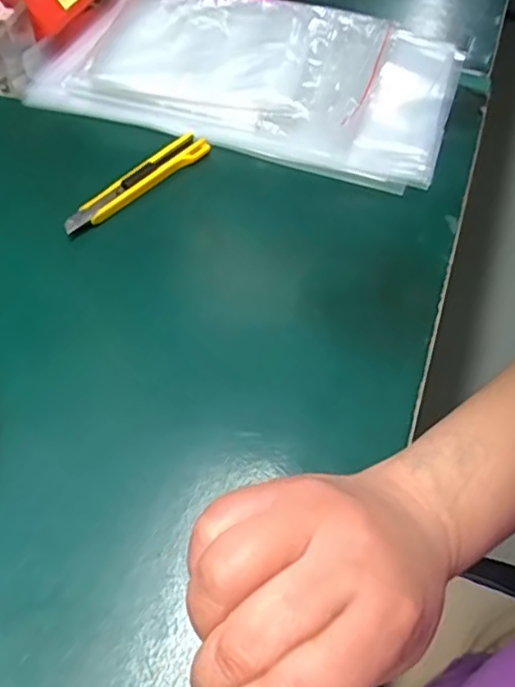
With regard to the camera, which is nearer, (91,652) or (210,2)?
(91,652)

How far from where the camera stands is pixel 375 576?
0.179 m

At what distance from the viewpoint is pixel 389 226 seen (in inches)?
17.29

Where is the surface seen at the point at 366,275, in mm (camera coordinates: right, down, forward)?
(72, -45, 407)

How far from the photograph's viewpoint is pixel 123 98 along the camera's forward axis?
48.2 centimetres

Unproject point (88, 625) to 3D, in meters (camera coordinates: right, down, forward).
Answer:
(-0.077, 0.129, 0.284)

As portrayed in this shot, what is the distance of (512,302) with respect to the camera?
146.8cm

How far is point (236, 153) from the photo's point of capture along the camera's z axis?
0.472m

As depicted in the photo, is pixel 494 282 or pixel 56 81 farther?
pixel 494 282

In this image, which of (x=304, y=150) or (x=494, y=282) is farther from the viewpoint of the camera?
(x=494, y=282)

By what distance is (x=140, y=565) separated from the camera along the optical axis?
297 mm

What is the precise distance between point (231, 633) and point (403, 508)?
85 millimetres

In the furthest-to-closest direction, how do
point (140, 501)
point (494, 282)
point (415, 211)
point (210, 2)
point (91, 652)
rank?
point (494, 282), point (210, 2), point (415, 211), point (140, 501), point (91, 652)

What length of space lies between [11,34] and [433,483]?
47.3 centimetres

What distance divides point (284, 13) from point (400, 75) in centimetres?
11.1

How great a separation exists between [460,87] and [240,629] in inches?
19.70

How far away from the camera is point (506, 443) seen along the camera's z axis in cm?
26.5

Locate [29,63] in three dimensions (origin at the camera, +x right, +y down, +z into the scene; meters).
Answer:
(-0.193, -0.237, 0.526)

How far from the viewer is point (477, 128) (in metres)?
0.498

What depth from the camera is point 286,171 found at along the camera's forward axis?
0.463m

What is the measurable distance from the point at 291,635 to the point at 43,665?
16.4 centimetres

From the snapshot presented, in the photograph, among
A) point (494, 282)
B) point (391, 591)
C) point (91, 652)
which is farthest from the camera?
point (494, 282)

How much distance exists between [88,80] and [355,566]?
44.0 centimetres
